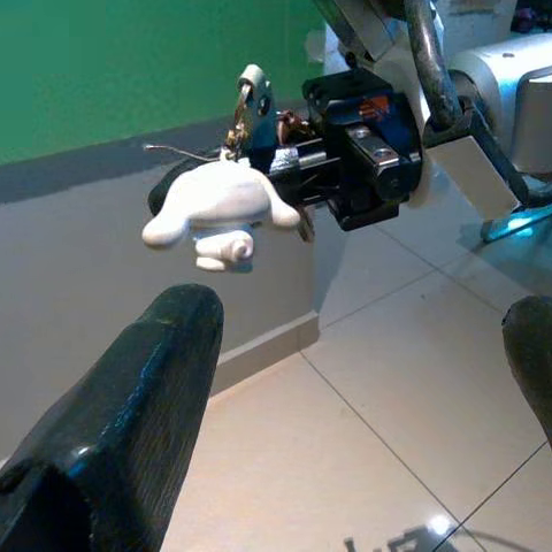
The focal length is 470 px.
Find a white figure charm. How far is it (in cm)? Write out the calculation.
Position in the image: (215, 201)
Endpoints: (176, 178), (251, 259)
Apparent size = sqrt((251 - 176)^2 + (259 - 178)^2) = 110 px
Physical size ≈ 3.6 cm
Depth = focal length * physical size / apparent size = 470 * 3.6 / 110 = 15.4 cm
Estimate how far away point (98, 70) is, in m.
0.514
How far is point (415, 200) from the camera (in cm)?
18.1
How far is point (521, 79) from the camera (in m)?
0.186
